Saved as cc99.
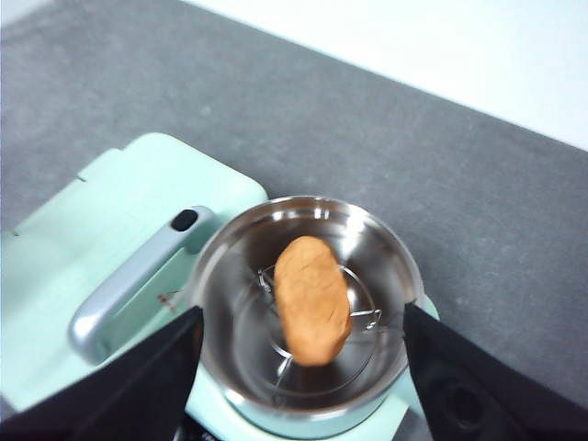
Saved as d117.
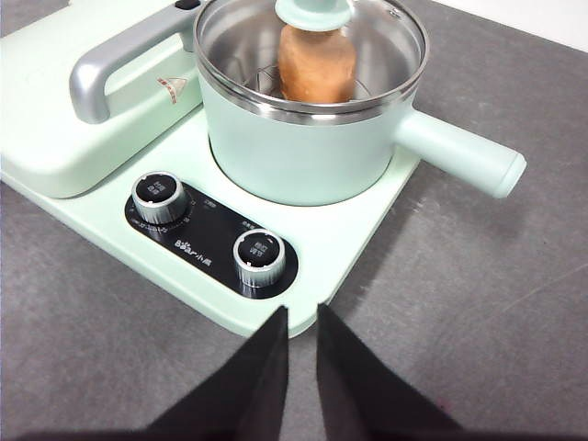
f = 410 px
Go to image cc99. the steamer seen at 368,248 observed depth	30 centimeters
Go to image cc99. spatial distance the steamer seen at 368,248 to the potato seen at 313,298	6 centimeters
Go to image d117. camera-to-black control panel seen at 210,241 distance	28 centimeters
